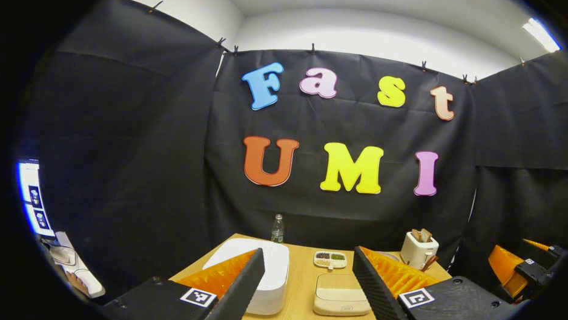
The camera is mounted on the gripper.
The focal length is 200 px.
[request] Work out which of the divided dish at (330, 258) and the rice box at (342, 300) is closer to the camera.
(A) the rice box (B) the divided dish
[reply] (A)
[request] Work out how far point (218, 179) is from the camera's viewpoint.
(A) 1060 mm (B) 1755 mm (C) 640 mm (D) 386 mm
[reply] (A)
[request] Tell me the distance from the viewpoint to point (188, 175).
(A) 950 mm (B) 596 mm
[reply] (A)
[request] Now find how far point (188, 175) is from the rice box at (342, 300).
(A) 8687 mm (B) 4152 mm (C) 948 mm (D) 1984 mm
[reply] (C)
[request] Looking at this photo, what's the depth of point (458, 154)?
(A) 792 mm (B) 488 mm (C) 1285 mm (D) 2086 mm
[reply] (A)
[request] Please give distance of point (326, 139) from the divided dish at (330, 258).
(A) 672 mm (B) 1426 mm (C) 316 mm (D) 149 mm
[reply] (A)
